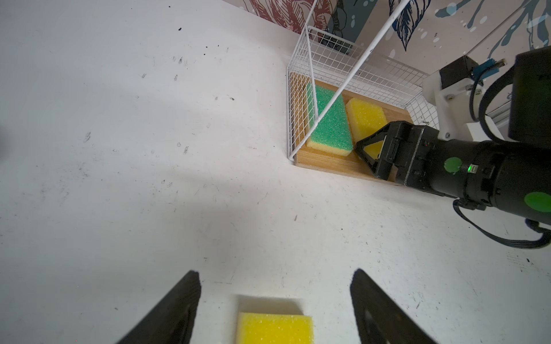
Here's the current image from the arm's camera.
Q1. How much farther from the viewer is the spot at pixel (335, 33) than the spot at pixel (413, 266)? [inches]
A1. 8.7

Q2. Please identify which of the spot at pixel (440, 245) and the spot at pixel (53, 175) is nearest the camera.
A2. spot at pixel (53, 175)

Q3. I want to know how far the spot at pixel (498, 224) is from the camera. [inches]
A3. 15.0

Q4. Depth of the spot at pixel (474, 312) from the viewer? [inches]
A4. 10.7

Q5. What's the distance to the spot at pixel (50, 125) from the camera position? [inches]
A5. 8.0

